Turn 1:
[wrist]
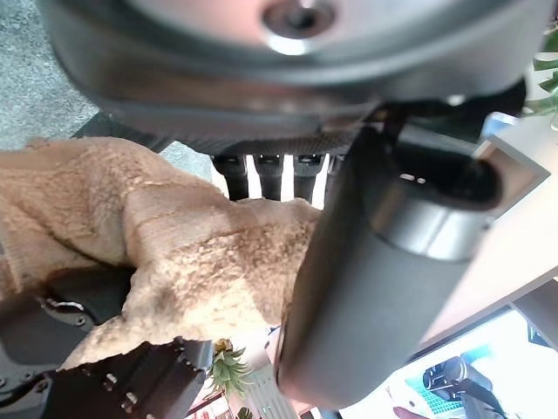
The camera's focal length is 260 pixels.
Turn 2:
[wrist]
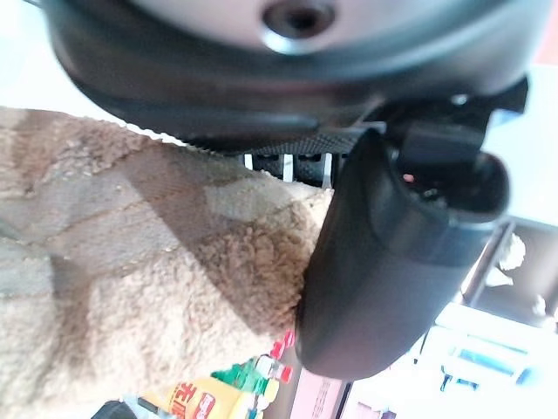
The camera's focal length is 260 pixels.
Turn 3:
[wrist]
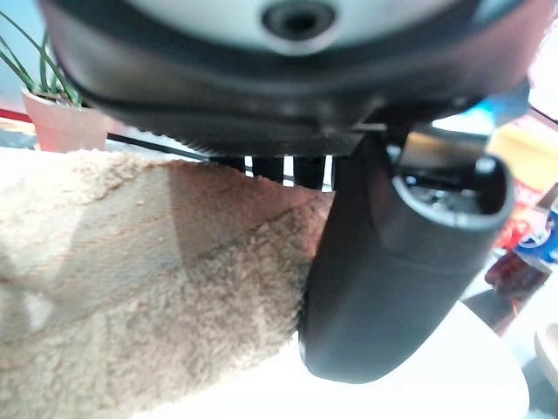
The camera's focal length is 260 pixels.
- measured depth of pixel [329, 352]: 3.3 inches.
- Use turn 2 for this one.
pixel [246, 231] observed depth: 3.4 inches.
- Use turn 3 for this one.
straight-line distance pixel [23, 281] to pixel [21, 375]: 1.1 inches.
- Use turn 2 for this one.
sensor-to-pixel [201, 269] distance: 3.5 inches.
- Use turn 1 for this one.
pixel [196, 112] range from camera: 2.1 inches.
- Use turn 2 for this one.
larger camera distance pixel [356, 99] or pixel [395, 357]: Pixel [395, 357].
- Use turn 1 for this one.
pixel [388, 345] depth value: 3.0 inches.
